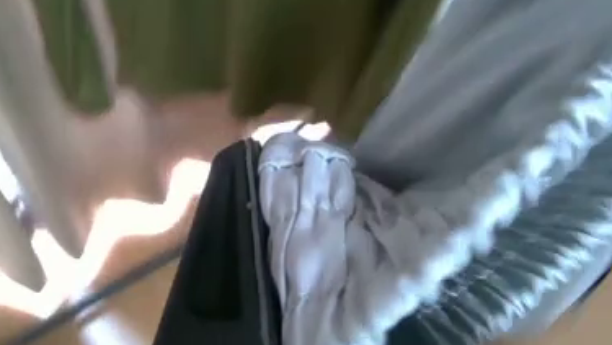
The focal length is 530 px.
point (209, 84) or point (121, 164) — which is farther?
point (121, 164)

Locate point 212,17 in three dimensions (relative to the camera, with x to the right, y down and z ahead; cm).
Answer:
(-10.6, -17.6, 60.1)

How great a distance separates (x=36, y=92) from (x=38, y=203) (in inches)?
7.98

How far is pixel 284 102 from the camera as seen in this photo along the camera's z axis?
2.177 ft

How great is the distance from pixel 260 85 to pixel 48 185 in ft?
1.36

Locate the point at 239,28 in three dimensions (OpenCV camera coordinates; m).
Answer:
(-0.073, -0.155, 0.576)

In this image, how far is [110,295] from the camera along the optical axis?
0.96m

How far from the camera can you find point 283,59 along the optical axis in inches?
23.88

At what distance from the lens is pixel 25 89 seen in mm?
686

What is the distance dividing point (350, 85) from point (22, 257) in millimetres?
633

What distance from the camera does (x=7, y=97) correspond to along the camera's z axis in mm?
662

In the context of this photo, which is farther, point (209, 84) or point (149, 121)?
point (149, 121)

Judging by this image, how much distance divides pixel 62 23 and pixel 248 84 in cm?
24.3

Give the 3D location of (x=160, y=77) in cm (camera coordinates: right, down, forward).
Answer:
(-18.8, -12.3, 67.7)

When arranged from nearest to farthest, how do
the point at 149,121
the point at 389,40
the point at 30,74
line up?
1. the point at 389,40
2. the point at 30,74
3. the point at 149,121

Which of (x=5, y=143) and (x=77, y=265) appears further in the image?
(x=77, y=265)

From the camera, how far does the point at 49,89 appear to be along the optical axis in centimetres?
71.8

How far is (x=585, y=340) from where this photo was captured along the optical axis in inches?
38.84

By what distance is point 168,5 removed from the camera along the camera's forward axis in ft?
1.94

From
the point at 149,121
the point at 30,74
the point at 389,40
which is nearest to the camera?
the point at 389,40

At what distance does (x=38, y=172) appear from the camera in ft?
2.55

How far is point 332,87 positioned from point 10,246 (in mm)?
590

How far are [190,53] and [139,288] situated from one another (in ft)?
1.69
